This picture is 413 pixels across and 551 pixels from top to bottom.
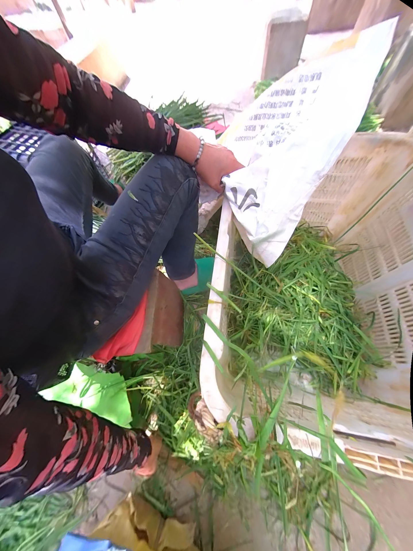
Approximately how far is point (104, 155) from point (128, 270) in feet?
2.357

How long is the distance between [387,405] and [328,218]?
0.626 m

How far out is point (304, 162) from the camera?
1.039ft

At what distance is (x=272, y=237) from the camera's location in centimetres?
35.0

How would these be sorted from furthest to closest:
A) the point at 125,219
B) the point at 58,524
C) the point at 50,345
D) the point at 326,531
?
the point at 58,524, the point at 326,531, the point at 125,219, the point at 50,345

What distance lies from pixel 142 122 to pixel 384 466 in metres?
0.559

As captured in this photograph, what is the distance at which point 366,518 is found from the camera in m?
0.401

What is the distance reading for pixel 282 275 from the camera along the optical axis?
1.719 ft

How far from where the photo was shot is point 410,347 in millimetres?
405

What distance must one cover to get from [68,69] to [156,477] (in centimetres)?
84.6

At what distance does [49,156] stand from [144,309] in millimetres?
451

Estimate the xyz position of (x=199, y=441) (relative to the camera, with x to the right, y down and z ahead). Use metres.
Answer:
(-0.018, 0.442, 0.467)

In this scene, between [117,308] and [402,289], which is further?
[402,289]

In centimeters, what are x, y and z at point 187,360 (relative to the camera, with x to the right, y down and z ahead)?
(-6.2, 27.1, 56.2)

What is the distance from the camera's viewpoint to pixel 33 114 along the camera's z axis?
218 millimetres

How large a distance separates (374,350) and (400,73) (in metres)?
1.464

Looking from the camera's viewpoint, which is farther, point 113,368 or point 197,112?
point 197,112

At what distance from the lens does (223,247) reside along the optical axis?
14.42 inches

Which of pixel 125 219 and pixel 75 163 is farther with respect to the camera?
pixel 75 163

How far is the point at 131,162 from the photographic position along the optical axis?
547 mm

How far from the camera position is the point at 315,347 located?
52.1 centimetres

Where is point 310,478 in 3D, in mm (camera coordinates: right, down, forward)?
(260, 505, 437)

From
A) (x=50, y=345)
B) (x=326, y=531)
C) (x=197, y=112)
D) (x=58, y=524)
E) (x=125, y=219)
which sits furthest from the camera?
(x=197, y=112)
